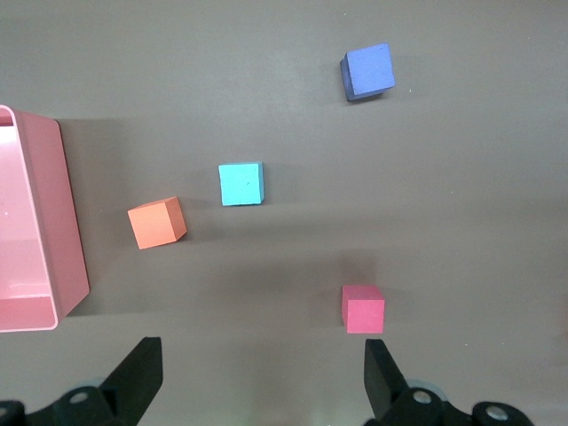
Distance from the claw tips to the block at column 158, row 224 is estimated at 40.1cm.
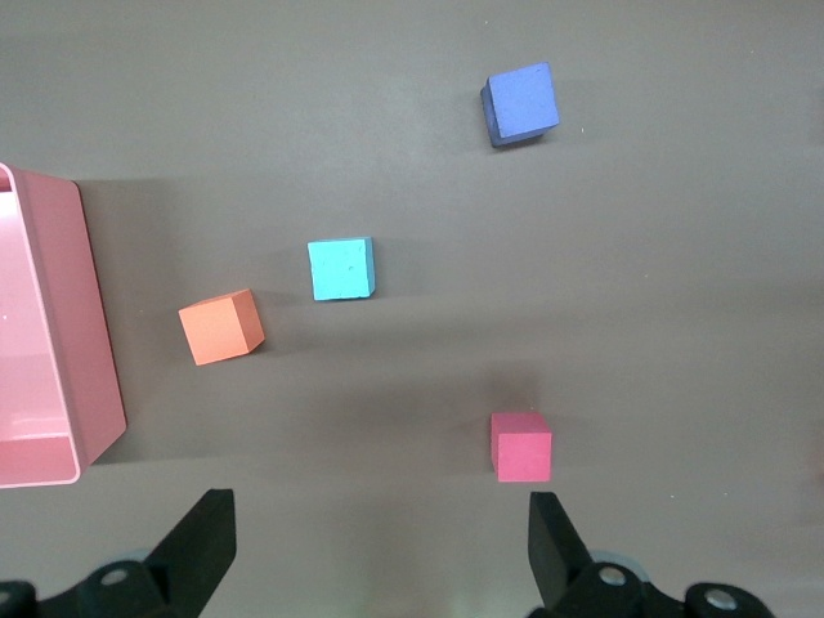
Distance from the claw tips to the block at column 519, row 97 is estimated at 42.6cm.
